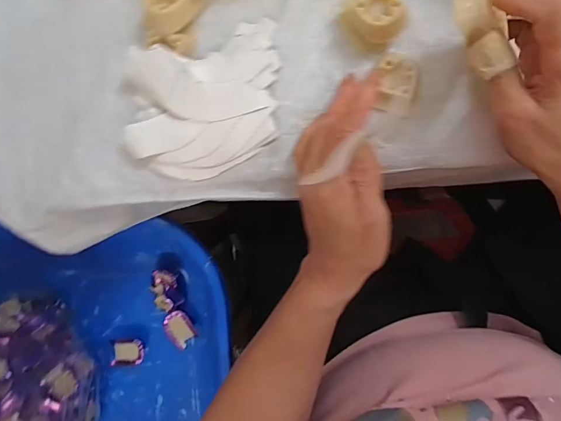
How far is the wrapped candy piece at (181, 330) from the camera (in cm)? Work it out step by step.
Edges: (165, 316), (186, 346)
True span ≈ 5.4 cm
Apparent span = √((186 - 165)² + (346 - 316)²) = 37 px
Focal length ≈ 390 px
Distance = focal length · true span / apparent span = 390 · 5.4 / 37 = 56.9 cm
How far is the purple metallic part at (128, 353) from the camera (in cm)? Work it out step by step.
Edges: (113, 352), (144, 352)
True span ≈ 4.7 cm
Apparent span = 144 - 113 = 31 px
Distance = focal length · true span / apparent span = 390 · 4.7 / 31 = 59.1 cm
